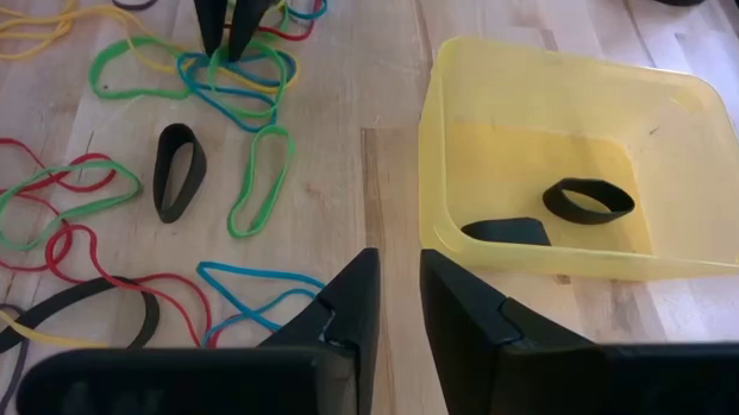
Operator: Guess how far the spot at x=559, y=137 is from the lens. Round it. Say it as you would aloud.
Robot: Twenty-nine centimetres.
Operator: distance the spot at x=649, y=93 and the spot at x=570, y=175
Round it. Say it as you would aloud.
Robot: Seven centimetres.
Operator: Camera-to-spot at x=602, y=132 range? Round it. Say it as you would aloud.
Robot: Twenty-nine centimetres.
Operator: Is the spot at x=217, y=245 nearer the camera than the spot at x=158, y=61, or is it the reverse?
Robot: The spot at x=217, y=245.
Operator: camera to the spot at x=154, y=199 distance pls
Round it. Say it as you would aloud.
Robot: Twenty-two centimetres.
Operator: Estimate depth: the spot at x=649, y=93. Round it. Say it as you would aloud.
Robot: Twenty-five centimetres.
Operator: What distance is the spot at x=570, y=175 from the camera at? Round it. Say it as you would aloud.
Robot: Twenty-eight centimetres.
